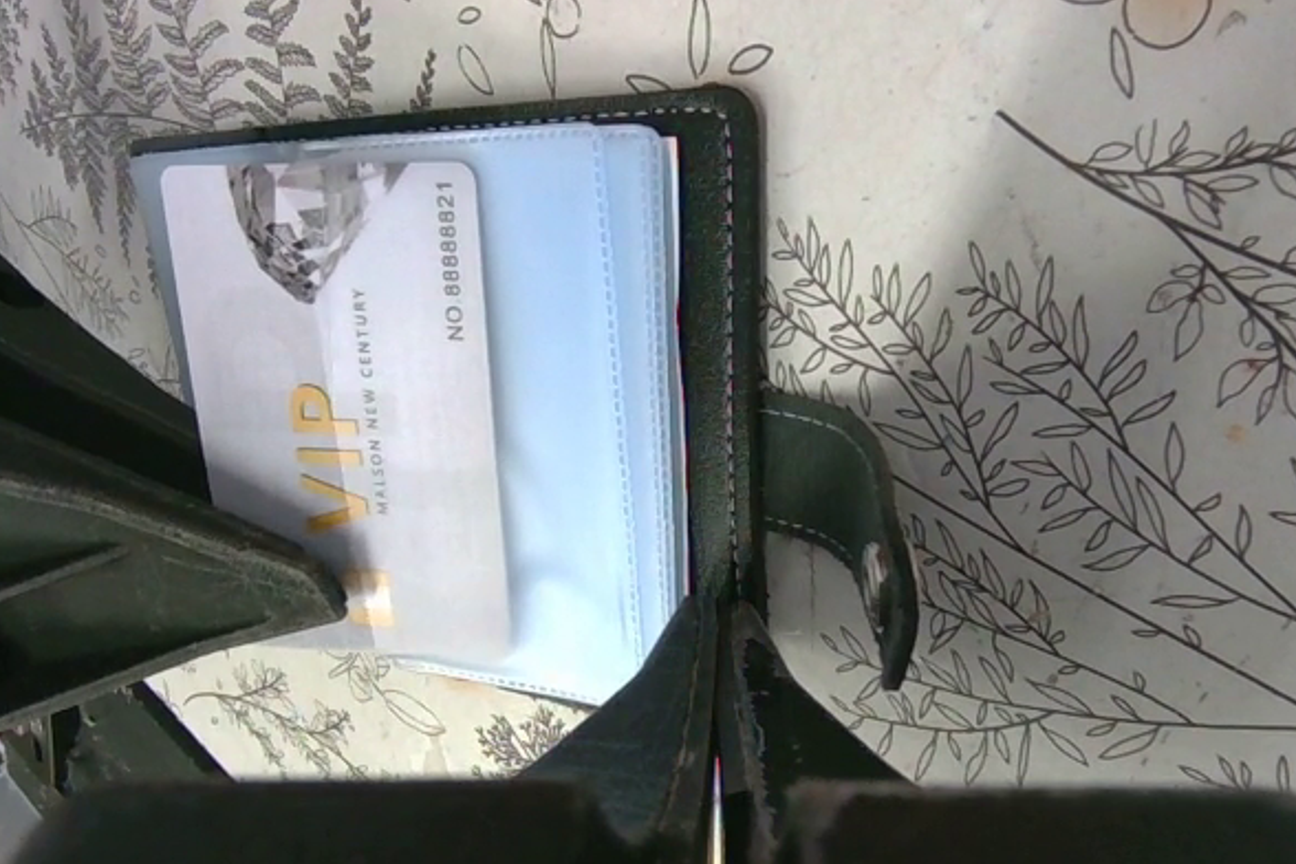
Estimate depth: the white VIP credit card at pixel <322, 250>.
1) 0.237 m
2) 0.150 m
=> 2) 0.150 m
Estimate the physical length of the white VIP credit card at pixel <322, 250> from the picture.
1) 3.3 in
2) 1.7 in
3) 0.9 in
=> 1) 3.3 in
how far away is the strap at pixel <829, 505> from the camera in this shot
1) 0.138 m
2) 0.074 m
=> 1) 0.138 m
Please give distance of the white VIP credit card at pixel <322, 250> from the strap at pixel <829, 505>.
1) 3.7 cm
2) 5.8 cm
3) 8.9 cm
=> 3) 8.9 cm
